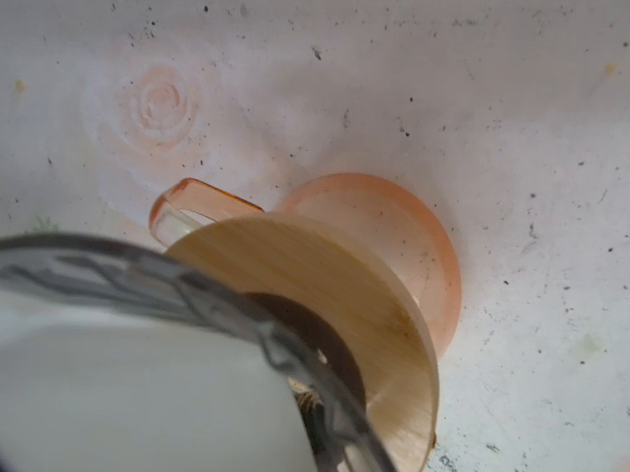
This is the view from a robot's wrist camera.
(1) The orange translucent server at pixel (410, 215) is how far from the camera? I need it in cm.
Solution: Roughly 20.3 cm.
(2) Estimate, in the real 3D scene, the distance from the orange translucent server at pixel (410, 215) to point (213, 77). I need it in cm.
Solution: Roughly 11.7 cm.
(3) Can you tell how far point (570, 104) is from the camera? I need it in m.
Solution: Roughly 0.174 m.
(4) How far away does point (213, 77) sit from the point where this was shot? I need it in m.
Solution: Roughly 0.231 m.
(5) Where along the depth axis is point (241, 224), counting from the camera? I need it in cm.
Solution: Roughly 12.2 cm.
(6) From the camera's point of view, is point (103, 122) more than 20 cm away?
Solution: Yes.
